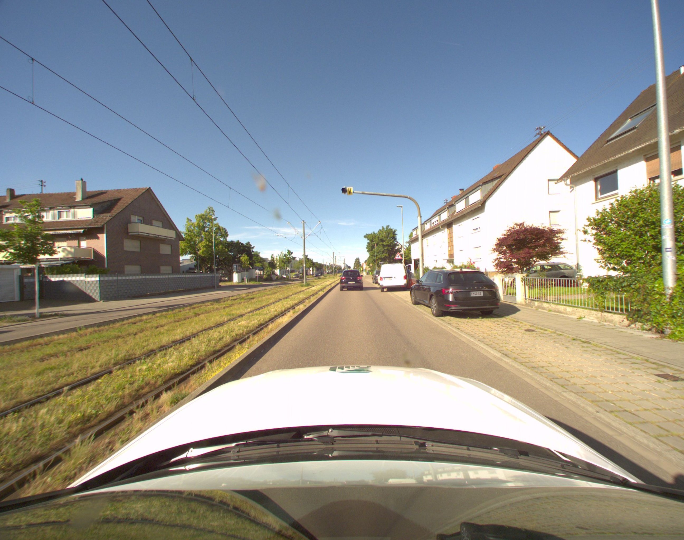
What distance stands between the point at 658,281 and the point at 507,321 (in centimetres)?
286

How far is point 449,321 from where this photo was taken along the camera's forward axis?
7.12 m

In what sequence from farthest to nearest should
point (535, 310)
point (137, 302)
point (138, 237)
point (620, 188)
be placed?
point (138, 237) > point (137, 302) > point (620, 188) > point (535, 310)

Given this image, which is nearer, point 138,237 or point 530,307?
point 530,307

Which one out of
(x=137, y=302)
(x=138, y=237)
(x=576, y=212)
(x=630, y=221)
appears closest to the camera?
(x=630, y=221)

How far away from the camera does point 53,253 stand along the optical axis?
1085 centimetres

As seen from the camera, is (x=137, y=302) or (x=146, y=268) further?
(x=146, y=268)

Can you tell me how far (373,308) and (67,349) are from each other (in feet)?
27.8

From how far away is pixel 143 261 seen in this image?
1135 inches

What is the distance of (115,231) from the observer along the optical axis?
25.7 meters

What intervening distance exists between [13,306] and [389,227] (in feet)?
195

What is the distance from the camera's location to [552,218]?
73.3 feet

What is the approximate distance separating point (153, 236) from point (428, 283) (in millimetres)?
32054

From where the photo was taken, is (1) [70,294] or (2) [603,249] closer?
(2) [603,249]

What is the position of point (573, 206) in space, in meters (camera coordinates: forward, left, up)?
(13.85, -12.24, 3.31)

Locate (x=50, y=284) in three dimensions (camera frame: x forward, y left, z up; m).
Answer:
(17.67, 20.48, -1.09)

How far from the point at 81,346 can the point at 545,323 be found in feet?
36.5

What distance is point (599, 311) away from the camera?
6.36 meters

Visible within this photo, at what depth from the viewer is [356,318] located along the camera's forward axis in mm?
8117

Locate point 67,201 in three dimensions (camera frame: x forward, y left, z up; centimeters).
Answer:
(2833, 3090, 737)

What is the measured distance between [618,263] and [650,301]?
1.20 meters

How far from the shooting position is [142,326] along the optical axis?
7945 mm

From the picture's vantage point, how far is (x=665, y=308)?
4.75 m
